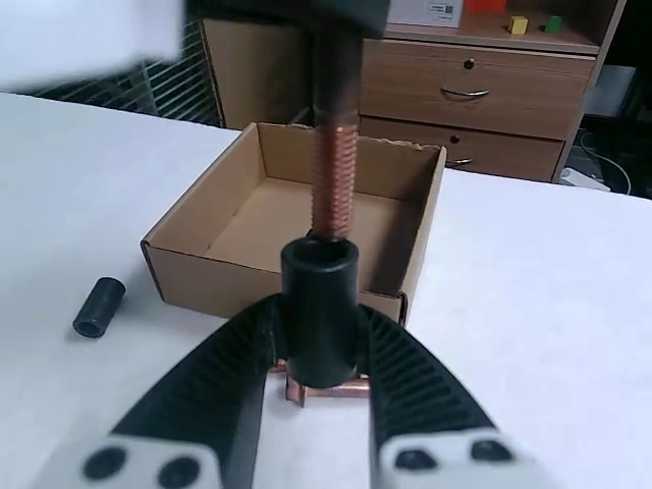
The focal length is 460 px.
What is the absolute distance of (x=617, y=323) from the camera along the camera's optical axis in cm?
28.5

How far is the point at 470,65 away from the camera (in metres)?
1.16

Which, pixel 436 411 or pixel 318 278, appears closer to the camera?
pixel 436 411

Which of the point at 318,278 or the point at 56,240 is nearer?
the point at 318,278

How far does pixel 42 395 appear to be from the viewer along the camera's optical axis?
0.24 m

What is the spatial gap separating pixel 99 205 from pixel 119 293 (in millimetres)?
127

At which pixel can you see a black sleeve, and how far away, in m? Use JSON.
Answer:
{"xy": [321, 290], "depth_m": 0.116}

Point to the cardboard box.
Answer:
(194, 256)

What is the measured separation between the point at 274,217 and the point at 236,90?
3.441 ft

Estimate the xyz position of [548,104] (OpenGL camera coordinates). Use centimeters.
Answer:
(53.5, 35.2, -115.5)

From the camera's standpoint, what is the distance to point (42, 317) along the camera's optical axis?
0.933 feet

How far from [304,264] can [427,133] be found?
1.28m

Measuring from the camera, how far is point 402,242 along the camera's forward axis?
1.141ft

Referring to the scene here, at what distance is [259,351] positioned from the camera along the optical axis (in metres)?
0.11

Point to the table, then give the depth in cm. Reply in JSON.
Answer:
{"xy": [539, 305], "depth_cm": 29.8}

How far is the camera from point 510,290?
0.31 meters

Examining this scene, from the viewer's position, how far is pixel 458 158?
134.1 cm

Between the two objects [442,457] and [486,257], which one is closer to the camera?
[442,457]

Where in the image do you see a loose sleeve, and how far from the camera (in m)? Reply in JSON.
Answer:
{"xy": [99, 305], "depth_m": 0.275}

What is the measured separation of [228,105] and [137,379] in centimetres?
114.6

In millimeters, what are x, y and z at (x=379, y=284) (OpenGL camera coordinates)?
(30, -27, -313)
